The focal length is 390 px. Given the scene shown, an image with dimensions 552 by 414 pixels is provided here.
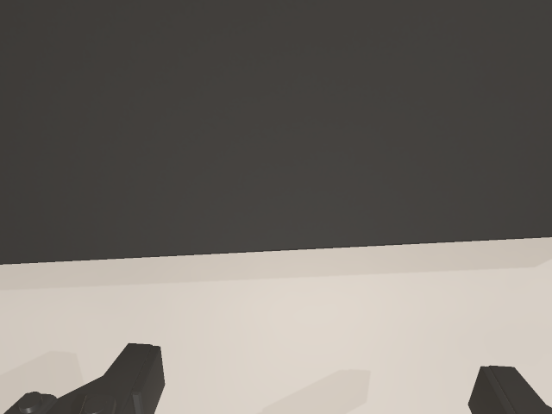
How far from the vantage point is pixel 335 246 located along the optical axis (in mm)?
86

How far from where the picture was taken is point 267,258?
0.398 ft

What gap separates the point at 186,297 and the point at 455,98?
0.322ft

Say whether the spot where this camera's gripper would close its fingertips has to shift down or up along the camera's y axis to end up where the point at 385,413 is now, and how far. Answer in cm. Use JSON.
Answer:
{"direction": "down", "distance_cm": 2.9}

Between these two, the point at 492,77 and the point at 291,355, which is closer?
the point at 492,77

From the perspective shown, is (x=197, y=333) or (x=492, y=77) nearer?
(x=492, y=77)

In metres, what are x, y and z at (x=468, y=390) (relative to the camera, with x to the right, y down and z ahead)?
(0.068, 0.065, 0.138)

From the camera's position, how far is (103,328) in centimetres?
13.7

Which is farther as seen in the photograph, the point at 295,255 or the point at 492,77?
the point at 295,255

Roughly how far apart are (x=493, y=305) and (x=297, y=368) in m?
0.068

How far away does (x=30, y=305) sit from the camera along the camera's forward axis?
0.442ft

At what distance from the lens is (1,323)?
139 mm

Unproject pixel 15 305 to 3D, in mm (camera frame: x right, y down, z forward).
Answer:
(-90, 34, 135)

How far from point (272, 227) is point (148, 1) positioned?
4.9 centimetres

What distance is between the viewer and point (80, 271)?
0.128 meters

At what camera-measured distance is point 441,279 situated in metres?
0.120

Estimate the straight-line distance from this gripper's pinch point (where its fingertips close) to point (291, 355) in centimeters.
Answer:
2.7

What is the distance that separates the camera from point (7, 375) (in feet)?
0.488

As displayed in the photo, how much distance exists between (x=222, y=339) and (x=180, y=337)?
0.048ft

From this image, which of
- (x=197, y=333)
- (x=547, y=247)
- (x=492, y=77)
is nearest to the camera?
(x=492, y=77)

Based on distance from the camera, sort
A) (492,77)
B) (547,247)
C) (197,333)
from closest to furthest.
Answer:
(492,77)
(547,247)
(197,333)

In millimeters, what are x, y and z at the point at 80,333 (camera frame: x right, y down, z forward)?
(-69, 45, 138)

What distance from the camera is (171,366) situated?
142mm

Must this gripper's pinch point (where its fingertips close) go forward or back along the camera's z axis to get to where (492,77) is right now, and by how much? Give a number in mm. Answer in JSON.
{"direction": "back", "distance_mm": 40}

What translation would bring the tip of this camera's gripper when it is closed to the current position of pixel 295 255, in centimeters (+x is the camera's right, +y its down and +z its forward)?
(-0.5, -3.3, 1.0)

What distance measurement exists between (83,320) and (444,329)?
122 mm

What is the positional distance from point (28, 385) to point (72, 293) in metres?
0.051
